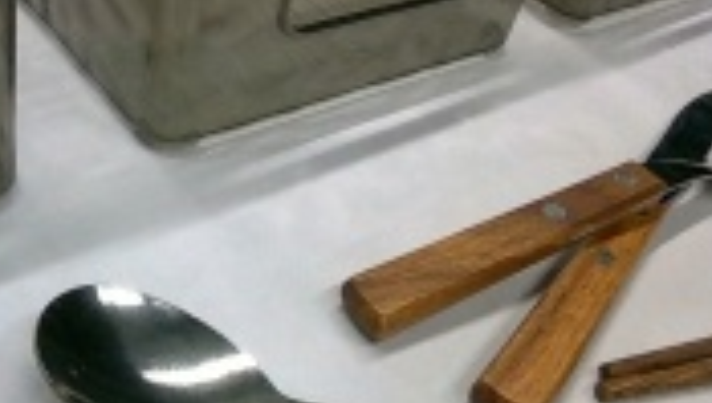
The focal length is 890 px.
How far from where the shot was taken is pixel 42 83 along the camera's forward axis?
0.248 metres

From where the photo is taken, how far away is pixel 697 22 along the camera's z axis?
0.381 metres

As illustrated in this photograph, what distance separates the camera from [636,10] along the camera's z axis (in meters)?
0.374

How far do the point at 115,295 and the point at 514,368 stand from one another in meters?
0.088

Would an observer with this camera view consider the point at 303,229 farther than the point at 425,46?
No

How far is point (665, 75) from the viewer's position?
0.338m

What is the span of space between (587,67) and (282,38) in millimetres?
140

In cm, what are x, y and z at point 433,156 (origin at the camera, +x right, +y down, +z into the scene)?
(2.3, -1.4, 26.6)

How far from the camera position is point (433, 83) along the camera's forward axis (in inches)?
11.69

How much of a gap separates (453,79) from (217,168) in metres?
0.100

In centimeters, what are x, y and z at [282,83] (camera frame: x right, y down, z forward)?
(-2.1, -3.3, 24.9)

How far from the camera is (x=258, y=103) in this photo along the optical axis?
248 mm

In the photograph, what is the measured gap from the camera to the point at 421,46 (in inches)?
11.15

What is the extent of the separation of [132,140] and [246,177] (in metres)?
0.033

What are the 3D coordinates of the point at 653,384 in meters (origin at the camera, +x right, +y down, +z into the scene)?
(0.070, 0.043, 0.214)

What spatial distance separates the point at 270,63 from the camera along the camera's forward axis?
0.788ft

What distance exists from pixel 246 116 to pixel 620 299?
113mm

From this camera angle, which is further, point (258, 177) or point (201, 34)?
point (258, 177)

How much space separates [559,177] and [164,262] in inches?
5.00

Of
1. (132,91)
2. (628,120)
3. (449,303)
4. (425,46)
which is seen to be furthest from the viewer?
(628,120)

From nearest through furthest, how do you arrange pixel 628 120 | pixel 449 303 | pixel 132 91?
pixel 449 303 < pixel 132 91 < pixel 628 120

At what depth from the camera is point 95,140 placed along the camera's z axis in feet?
0.772

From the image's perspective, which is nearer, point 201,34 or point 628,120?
point 201,34
